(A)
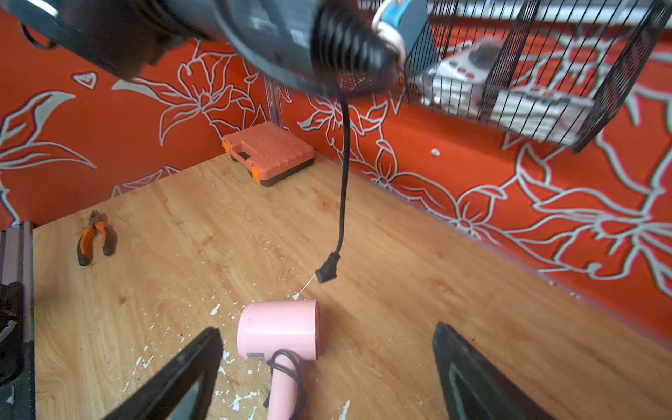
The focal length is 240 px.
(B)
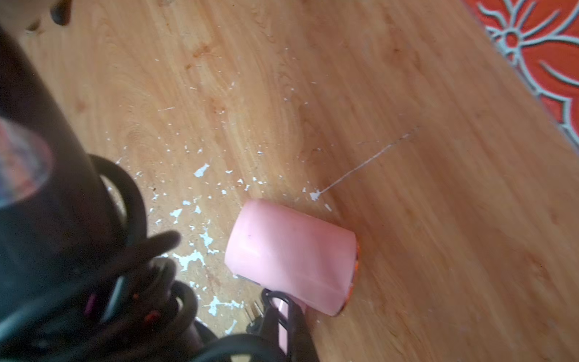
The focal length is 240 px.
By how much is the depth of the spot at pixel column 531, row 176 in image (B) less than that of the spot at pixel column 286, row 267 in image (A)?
5.7 inches.
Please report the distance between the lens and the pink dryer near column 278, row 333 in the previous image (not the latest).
About 12.5 inches.
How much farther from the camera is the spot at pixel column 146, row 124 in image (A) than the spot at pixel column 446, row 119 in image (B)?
12.5 inches.
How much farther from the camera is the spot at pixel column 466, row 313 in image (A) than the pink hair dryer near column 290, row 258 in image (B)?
7.8 inches.
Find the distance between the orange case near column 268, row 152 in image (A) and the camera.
About 27.4 inches.
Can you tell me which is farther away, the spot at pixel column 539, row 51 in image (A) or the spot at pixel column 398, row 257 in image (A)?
The spot at pixel column 398, row 257 in image (A).
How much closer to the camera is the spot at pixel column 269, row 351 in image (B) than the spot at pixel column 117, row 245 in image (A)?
17.7 inches.
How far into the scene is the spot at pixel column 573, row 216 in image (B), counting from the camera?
About 12.6 inches.
